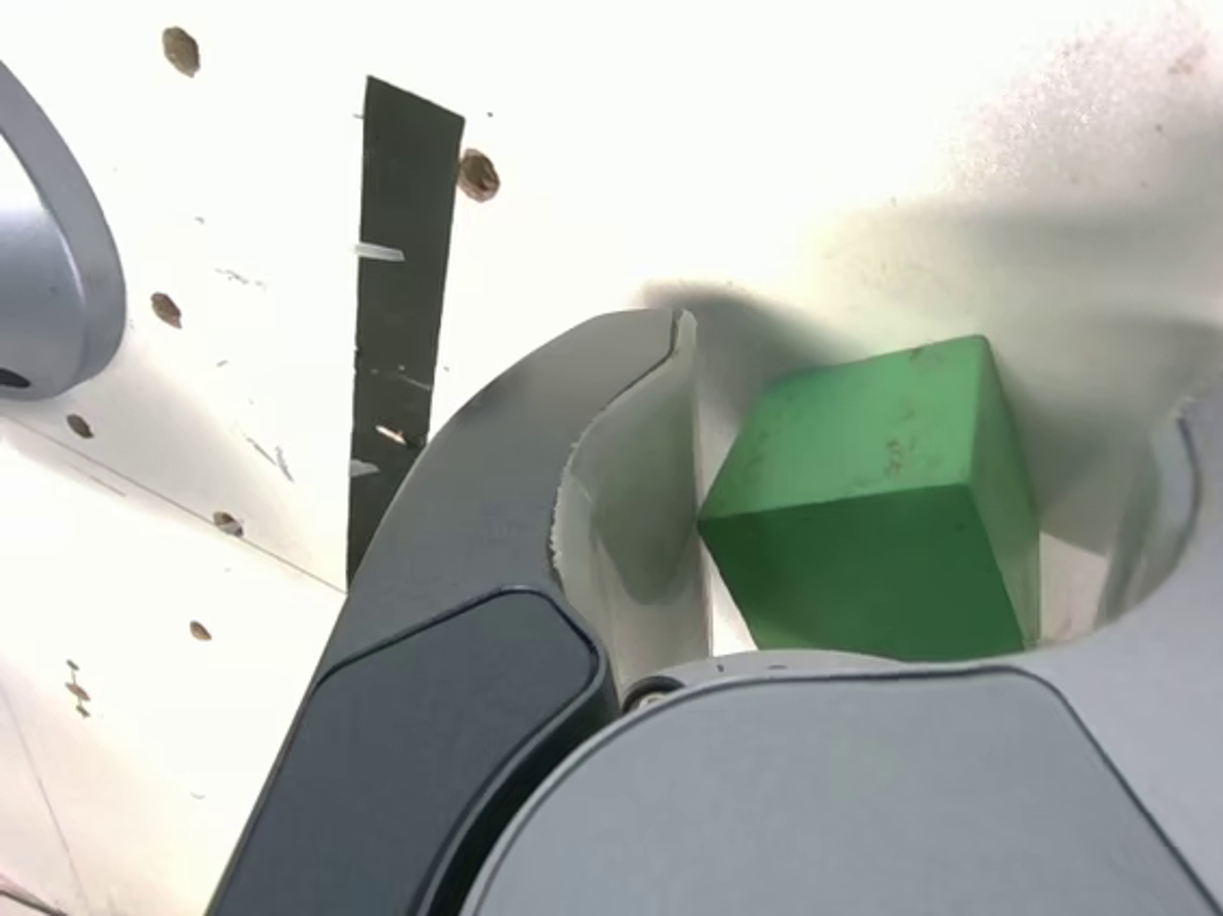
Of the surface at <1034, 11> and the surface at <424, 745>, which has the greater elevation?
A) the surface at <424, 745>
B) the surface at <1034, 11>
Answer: A
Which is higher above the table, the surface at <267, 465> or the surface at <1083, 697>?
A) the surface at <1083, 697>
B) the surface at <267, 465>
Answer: A
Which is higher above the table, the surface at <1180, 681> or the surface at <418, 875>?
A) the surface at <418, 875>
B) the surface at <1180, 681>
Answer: A
